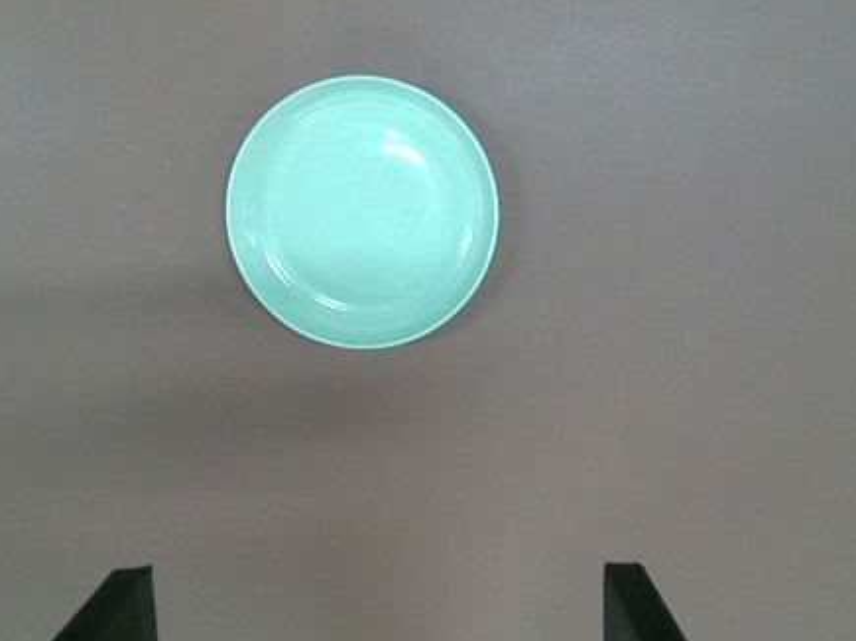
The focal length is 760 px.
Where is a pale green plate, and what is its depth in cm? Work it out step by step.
Position in the image: (361, 181)
Opposite edges: (362, 77), (362, 347)
Apparent size = 347 - 77 = 270 px
Real size ~ 19.7 cm
Depth = focal length * real size / apparent size = 760 * 19.7 / 270 = 55.5 cm
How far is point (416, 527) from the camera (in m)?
0.626
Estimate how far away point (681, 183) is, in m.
0.567
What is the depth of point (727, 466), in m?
0.609
